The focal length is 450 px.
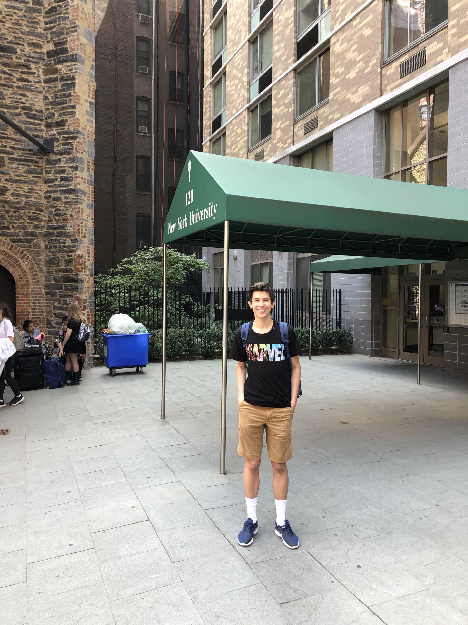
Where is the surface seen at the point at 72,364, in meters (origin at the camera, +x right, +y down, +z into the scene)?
(-3.36, 1.07, 9.27)

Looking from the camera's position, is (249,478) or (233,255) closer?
(249,478)

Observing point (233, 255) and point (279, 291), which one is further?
point (233, 255)

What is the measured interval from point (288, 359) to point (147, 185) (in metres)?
25.4

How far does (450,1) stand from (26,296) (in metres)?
12.2

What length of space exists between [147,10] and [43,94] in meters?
19.8

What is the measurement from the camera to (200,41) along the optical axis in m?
27.9

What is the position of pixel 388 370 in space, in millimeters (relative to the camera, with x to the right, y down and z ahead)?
(3859, 1454, 11148)

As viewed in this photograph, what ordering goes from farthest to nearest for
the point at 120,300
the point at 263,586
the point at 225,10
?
the point at 225,10
the point at 120,300
the point at 263,586

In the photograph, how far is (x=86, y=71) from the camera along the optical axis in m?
11.2

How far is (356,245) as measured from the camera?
741 cm

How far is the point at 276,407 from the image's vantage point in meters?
3.23

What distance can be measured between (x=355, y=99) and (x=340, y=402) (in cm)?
1010

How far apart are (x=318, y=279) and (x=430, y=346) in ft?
18.2

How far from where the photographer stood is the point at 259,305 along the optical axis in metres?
3.25

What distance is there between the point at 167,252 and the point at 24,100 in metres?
7.39

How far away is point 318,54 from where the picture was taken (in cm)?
1562

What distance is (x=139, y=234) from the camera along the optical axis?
26.5m

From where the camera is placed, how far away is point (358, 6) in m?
13.4

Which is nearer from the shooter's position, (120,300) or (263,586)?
(263,586)

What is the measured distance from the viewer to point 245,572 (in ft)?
9.62

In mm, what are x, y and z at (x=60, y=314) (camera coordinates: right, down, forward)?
(-4299, 51, 11078)

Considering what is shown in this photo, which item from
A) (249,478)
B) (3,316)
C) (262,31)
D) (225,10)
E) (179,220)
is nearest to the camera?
(249,478)
